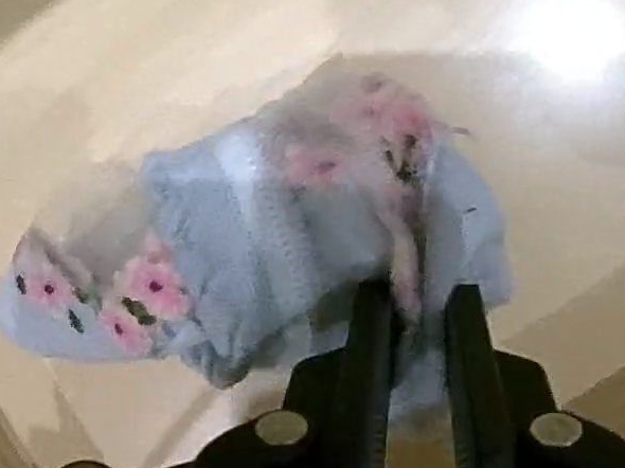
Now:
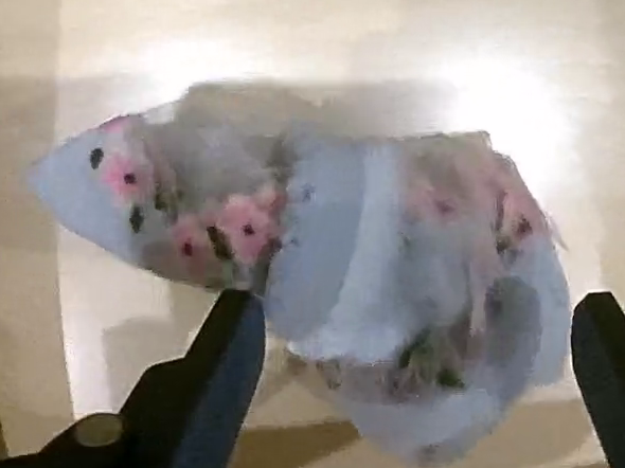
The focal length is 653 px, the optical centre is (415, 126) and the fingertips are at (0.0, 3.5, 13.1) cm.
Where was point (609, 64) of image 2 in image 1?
out of view
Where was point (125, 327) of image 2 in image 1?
[134, 419]
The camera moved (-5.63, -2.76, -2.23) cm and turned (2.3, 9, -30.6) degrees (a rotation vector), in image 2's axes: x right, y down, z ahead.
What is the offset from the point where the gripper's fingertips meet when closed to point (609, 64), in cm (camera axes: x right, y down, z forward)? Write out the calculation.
Same point in image 1: out of view, so can't triangulate
Estimated depth ≈ 21.0 cm
Right of the camera ≈ 6.5 cm
Down from the camera ≈ -2.1 cm
From the fingertips = (right, down, depth) − fingertips = (6.5, -2.1, 21.0) − (0.0, 3.5, 13.1) = (6.5, -5.6, 7.9) cm
Between the fingers? no
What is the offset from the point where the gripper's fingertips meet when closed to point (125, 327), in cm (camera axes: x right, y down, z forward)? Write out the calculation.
Same point in image 1: (134, 419)
Lens distortion: too large to triangulate
Estimated depth ≈ 17.3 cm
Right of the camera ≈ -8.6 cm
Down from the camera ≈ 6.0 cm
From the fingertips = (right, down, depth) − fingertips = (-8.6, 6.0, 17.3) − (0.0, 3.5, 13.1) = (-8.6, 2.5, 4.2) cm
Between the fingers? no
